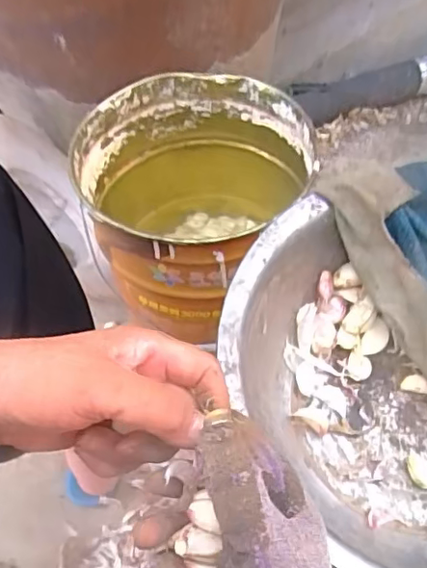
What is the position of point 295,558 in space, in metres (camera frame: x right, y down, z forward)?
(0.034, 0.116, 0.208)

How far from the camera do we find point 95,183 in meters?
0.808

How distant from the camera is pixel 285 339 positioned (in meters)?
0.476

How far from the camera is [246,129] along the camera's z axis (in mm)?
875

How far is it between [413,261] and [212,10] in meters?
0.607

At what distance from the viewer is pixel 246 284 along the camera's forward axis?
1.334 feet

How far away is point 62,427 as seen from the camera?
26.5 centimetres

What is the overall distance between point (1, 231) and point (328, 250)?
260 millimetres

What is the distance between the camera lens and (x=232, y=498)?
0.732 ft

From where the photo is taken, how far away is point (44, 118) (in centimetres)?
105.4

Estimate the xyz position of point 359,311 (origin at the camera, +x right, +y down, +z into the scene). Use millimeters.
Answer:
(129, 28, 476)

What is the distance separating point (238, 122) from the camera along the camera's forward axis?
2.855 feet

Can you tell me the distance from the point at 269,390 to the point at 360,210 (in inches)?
6.29

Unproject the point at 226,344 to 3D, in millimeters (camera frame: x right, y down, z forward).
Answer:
(10, 45, 378)

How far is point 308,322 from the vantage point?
46.8 cm
